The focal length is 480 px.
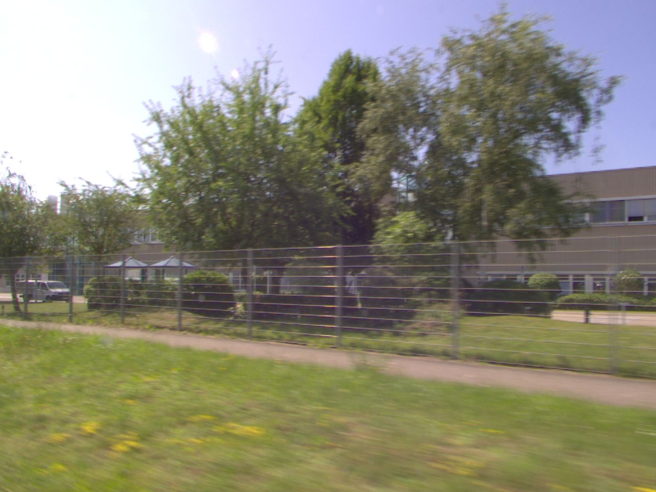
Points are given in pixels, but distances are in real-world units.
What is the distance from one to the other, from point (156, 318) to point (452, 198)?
9351 millimetres

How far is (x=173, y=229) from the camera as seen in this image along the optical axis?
16.2m

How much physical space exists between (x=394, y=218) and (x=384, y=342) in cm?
705

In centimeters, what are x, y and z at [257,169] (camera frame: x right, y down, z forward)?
(-196, -204, 1357)

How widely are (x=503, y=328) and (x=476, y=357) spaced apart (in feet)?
6.83

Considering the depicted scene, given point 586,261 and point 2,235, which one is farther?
point 586,261

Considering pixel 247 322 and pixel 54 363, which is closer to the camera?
pixel 54 363

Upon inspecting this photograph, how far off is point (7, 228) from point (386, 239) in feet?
51.5

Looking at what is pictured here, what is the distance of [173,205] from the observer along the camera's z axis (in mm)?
15177

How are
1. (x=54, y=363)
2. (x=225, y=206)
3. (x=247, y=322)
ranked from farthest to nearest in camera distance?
(x=225, y=206) > (x=247, y=322) > (x=54, y=363)

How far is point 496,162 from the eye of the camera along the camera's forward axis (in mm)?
12479

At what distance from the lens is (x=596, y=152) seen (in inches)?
485

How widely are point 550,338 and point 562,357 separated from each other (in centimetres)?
175

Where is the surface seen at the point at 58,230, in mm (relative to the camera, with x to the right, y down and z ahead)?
(-9527, -504, 17521)

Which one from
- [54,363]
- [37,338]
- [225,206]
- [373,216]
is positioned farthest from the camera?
[373,216]

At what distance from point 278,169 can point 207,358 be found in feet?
23.9

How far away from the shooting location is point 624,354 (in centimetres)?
788

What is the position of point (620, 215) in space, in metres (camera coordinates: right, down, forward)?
(24.79, -2.48, 39.75)

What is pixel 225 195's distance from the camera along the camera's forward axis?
13.9 meters

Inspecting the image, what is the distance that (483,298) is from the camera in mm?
13109

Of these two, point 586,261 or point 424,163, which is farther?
point 586,261

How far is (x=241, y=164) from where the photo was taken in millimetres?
13207

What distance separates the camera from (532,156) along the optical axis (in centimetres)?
1202
